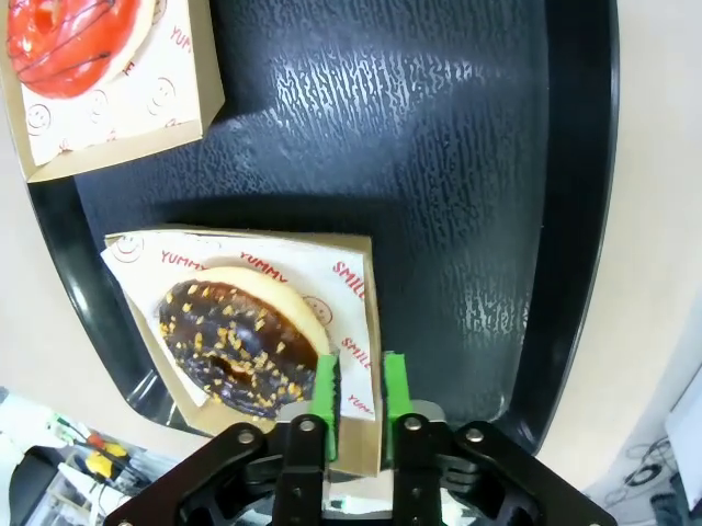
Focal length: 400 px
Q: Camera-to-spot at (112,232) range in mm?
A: 206 mm.
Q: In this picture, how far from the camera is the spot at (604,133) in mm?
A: 111 mm.
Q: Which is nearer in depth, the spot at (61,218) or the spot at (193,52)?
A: The spot at (193,52).
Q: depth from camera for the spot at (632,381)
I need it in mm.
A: 194 mm.
